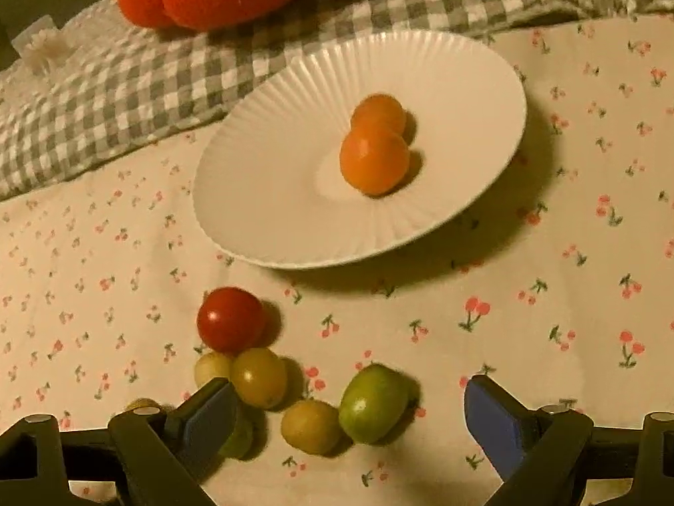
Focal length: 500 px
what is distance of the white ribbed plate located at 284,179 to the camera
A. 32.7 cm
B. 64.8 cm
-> A. 32.7 cm
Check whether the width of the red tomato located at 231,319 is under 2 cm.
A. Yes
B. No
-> B. No
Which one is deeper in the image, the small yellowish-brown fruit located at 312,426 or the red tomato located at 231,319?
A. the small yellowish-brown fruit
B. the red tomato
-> B. the red tomato
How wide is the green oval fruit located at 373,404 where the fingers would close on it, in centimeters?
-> 2.9 cm
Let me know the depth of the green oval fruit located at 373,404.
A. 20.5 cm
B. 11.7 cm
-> A. 20.5 cm
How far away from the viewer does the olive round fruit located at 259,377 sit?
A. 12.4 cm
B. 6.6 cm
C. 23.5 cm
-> C. 23.5 cm
